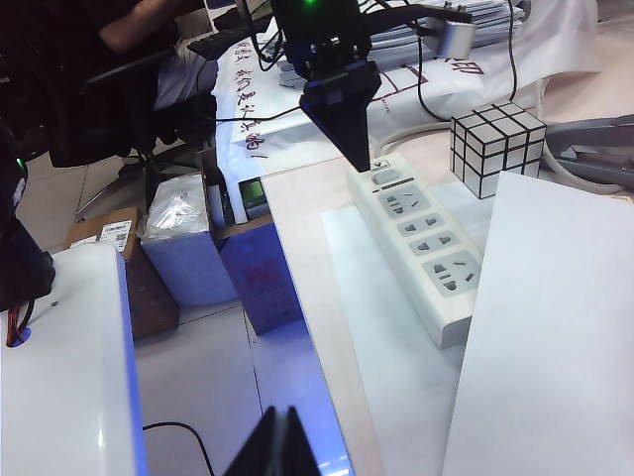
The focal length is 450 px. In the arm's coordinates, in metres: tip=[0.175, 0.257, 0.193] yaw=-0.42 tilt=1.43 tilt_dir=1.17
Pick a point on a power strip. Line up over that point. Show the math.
Power strip: pixel (434, 258)
Where the gripper would land: below the picture
Offset right in the picture ≈ 0.063 m
Offset up in the picture ≈ 0.185 m
Picture right, in the arm's axes = (cos(yaw), sin(yaw)) = (cos(-0.42), sin(-0.42)) = (0.913, -0.408)
Picture up, in the arm's axes = (-sin(yaw), cos(yaw)) = (0.408, 0.913)
Move = offset right × picture right + offset up × picture up = 0.063 × (0.913, -0.408) + 0.185 × (0.408, 0.913) = (0.133, 0.143) m
Goal = tip + move = (0.175, 0.257) + (0.133, 0.143) = (0.308, 0.400) m
Length of the move = √(0.133² + 0.143²) = 0.195 m
Already lined up (within 0.02 m)? 0.195 ≥ 0.02, so no
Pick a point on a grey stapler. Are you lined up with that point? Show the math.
Grey stapler: pixel (592, 148)
Where the gripper would land: below the picture
Offset right in the picture ≈ 0.214 m
Offset up in the picture ≈ 0.297 m
Picture right, in the arm's axes = (cos(yaw), sin(yaw)) = (cos(-0.42), sin(-0.42)) = (0.913, -0.408)
Picture up, in the arm's axes = (-sin(yaw), cos(yaw)) = (0.408, 0.913)
Move = offset right × picture right + offset up × picture up = 0.214 × (0.913, -0.408) + 0.297 × (0.408, 0.913) = (0.317, 0.184) m
Goal = tip + move = (0.175, 0.257) + (0.317, 0.184) = (0.492, 0.441) m
Length of the move = √(0.317² + 0.184²) = 0.367 m
Lined up (within 0.02 m)? 0.367 ≥ 0.02, so no
